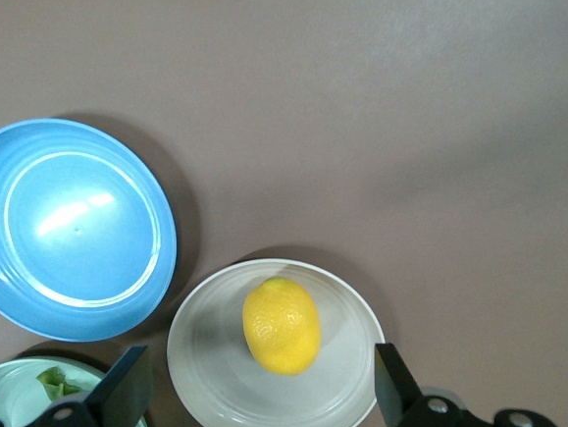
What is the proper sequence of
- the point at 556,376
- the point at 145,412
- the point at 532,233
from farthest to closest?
the point at 145,412 > the point at 556,376 > the point at 532,233

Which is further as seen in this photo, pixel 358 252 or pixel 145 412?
pixel 145 412

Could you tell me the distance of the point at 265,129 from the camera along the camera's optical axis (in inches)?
12.64

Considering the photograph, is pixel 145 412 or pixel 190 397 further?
pixel 145 412

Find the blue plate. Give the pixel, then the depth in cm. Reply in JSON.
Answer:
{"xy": [72, 230], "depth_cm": 34.8}

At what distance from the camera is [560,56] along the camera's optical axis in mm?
291

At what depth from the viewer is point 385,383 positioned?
132 millimetres

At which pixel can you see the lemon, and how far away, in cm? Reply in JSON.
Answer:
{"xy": [282, 325], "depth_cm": 30.5}

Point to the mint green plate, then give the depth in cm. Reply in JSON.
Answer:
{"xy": [2, 392], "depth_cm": 37.7}

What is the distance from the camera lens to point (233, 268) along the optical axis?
0.325m

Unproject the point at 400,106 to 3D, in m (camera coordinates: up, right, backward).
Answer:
(0.088, 0.096, -0.309)

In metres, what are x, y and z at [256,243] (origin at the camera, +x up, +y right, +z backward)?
(-0.028, -0.025, -0.347)

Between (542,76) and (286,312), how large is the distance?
277 millimetres

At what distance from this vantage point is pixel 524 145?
1.015 feet

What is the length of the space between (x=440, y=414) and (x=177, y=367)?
0.306m

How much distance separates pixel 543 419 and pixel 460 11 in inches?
11.57

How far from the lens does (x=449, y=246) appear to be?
33.4cm

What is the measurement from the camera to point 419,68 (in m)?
0.301

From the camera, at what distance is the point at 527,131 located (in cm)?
30.6

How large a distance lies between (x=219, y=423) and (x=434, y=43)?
392 mm
